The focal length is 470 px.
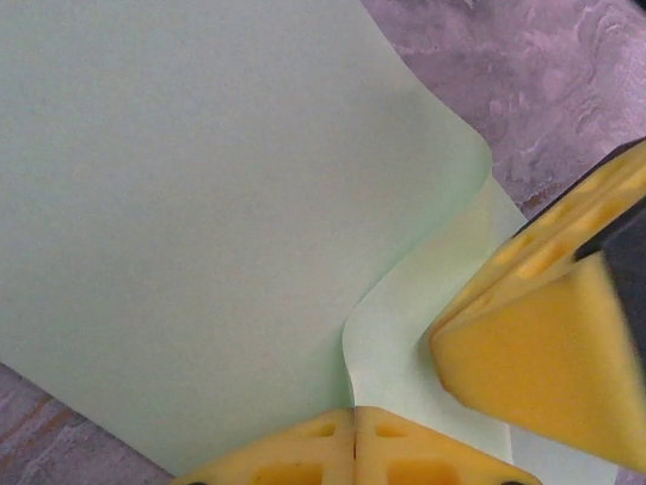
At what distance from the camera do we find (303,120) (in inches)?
3.86

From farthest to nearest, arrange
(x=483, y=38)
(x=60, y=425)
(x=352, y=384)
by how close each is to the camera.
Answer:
(x=483, y=38)
(x=352, y=384)
(x=60, y=425)

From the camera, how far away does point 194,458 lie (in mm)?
81

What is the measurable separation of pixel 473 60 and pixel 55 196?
0.104m

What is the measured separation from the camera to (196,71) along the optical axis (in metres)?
0.089

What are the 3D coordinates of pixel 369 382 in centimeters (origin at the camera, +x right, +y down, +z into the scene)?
(1.0, 2.9, 9.7)

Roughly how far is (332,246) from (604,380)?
0.054 metres

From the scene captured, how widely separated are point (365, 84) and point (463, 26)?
3.9 cm

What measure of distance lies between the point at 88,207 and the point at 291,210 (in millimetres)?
36

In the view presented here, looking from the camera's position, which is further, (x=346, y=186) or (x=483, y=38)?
(x=483, y=38)

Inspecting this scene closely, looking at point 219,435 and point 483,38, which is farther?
point 483,38

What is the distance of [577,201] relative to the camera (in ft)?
0.330

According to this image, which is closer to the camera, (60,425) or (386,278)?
(60,425)

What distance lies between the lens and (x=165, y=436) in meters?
0.079

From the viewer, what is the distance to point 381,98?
0.108 meters

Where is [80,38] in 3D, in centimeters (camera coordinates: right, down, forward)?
(-4.0, -3.4, 8.0)

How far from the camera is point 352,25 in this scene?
0.107m

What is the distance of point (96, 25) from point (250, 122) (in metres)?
0.030

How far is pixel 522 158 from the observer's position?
0.129 m

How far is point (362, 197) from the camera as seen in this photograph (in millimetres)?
103

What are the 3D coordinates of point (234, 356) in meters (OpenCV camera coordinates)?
(-0.016, 0.021, 0.086)

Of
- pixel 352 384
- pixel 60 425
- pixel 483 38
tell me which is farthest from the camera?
pixel 483 38

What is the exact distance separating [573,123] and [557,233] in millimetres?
71
